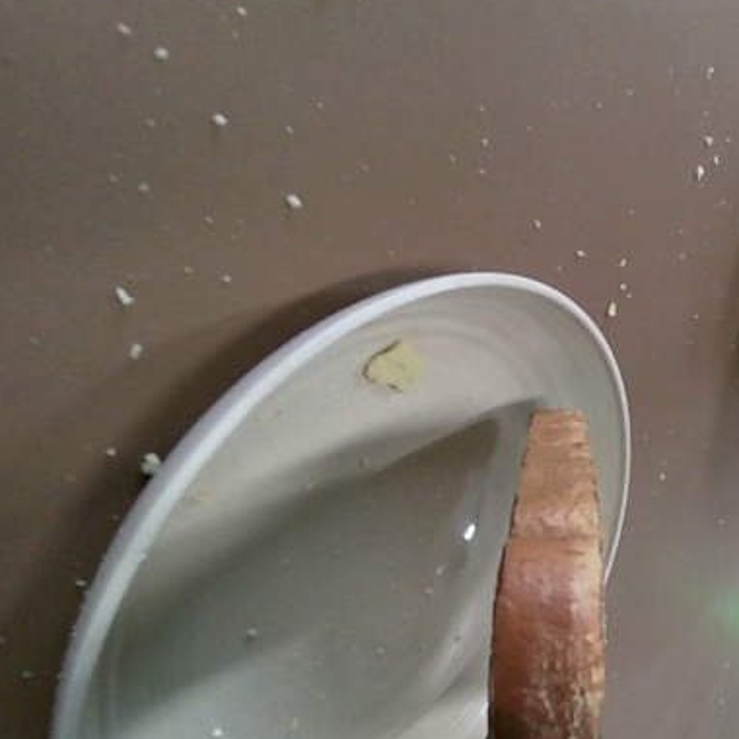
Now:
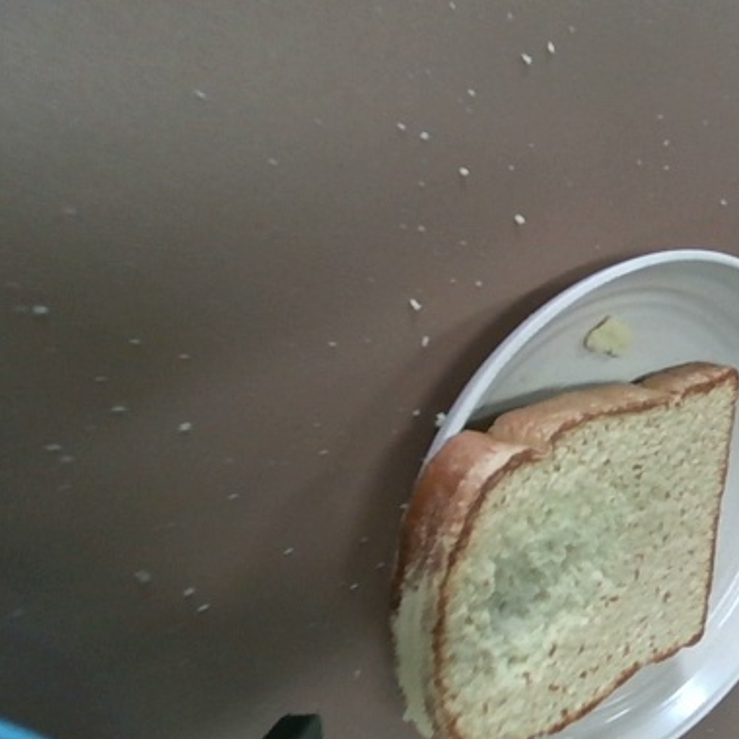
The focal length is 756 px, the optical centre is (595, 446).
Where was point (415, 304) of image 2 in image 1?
[123, 295]
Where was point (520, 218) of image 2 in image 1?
[295, 200]
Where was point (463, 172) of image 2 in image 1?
[219, 120]
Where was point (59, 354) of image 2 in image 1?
out of view
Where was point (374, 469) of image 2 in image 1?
[31, 533]
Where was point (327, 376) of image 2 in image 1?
out of view
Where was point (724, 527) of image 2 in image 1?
hidden
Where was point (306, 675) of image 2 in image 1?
out of view
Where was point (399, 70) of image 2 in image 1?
out of view
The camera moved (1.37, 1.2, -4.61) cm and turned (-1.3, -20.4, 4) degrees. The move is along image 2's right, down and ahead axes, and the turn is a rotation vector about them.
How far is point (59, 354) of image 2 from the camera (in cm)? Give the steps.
Same point in image 1: out of view, so can't triangulate
Depth ≈ 16.4 cm
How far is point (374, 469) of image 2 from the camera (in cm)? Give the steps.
Same point in image 1: (31, 533)
Lens distortion: too large to triangulate
Depth ≈ 21.9 cm
